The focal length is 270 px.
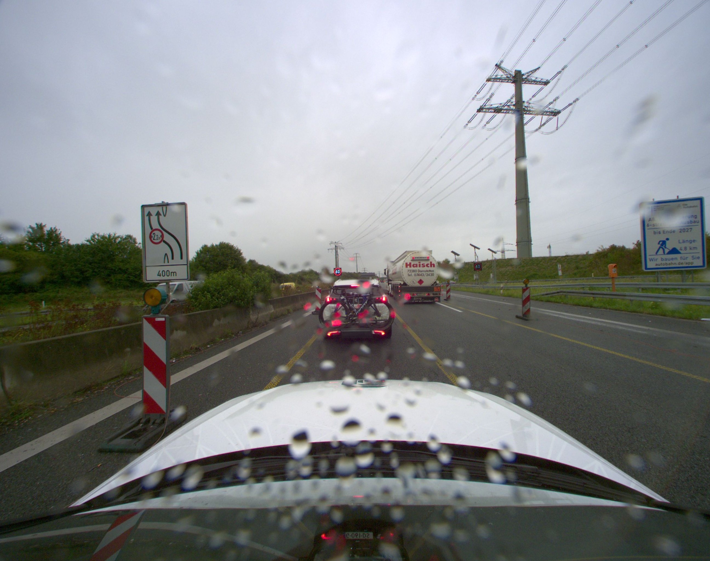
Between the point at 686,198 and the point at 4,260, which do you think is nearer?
the point at 686,198

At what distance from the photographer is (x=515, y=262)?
6307 centimetres

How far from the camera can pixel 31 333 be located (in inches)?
162

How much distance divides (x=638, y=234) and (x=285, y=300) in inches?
847

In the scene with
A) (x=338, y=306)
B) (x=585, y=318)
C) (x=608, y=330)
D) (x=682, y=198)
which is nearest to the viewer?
(x=338, y=306)

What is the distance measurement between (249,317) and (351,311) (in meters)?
4.67

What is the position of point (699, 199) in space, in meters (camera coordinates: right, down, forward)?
(19.87, -4.62, 15.56)

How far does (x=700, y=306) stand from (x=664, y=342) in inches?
264

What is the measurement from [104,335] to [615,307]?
1782 centimetres

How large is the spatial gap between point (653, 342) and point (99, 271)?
6568cm

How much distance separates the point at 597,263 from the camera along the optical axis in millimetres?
49261

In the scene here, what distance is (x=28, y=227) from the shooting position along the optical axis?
46293 millimetres

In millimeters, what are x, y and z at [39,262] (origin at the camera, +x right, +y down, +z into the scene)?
(-49187, -2531, 40719)

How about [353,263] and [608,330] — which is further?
[608,330]

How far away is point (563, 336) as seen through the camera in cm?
678

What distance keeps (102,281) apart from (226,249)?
2512 centimetres

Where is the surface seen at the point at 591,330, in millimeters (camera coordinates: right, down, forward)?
(6481, 1422, 7439)

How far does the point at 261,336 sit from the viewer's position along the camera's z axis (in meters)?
7.39

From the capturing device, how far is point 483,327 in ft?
27.4

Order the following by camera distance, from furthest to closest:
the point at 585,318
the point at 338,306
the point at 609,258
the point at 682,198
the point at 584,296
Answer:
the point at 609,258, the point at 682,198, the point at 584,296, the point at 585,318, the point at 338,306

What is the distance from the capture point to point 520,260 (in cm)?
6237

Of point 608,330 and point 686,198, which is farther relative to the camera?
point 686,198

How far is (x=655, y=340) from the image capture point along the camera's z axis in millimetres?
6232
